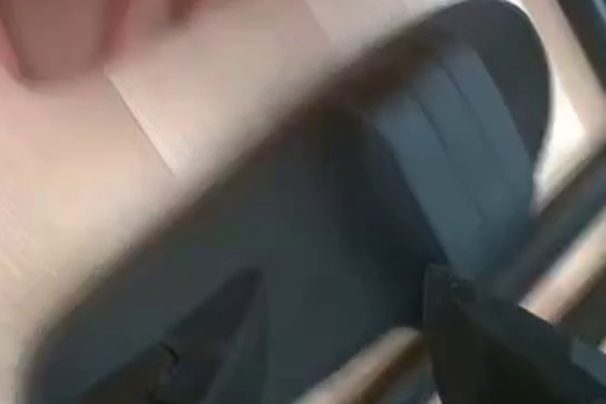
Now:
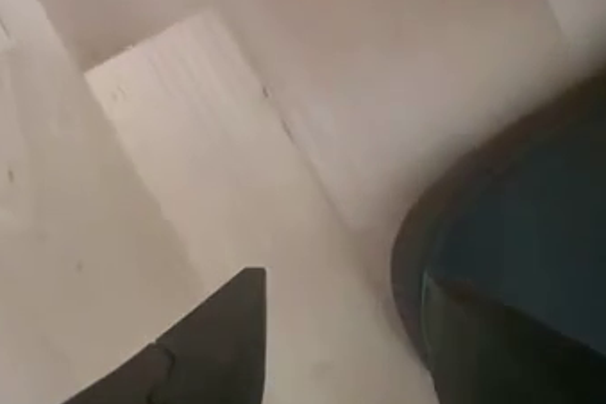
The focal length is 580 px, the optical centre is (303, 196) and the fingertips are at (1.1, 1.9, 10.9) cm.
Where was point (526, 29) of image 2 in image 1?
[142, 172]
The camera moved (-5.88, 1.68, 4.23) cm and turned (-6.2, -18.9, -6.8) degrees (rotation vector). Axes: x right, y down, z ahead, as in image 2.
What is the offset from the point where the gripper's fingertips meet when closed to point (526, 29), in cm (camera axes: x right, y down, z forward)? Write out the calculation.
Same point in image 1: (142, 172)
Lens distortion: small
Corrected for the turn = (142, 172) rotated by (6.2, 18.9, 6.8) degrees = (344, 103)
Shift in x = 344 - 526 = -182 px
Pixels from centre = 344 - 303 = 41 px
Depth = (focal length × move right - pixels from centre × move ahead) / shift = (580 × (-5.88) - 41 × 4.23) / (-182) = (-3410.4 - 173.43) / (-182) = -3583.83 / (-182) = 19.7 cm
Right of the camera = (x - centre x) × depth / focal length = (526 - 303) × 19.7 / 580 = 7.6 cm
Down from the camera = (y - centre y) × depth / focal length = (29 - 196) × 19.7 / 580 = -5.7 cm
From the fingertips = (right, down, depth) - fingertips = (7.6, -5.7, 19.7) - (1.1, 1.9, 10.9) = (6.5, -7.6, 8.8) cm
Between the fingers? no
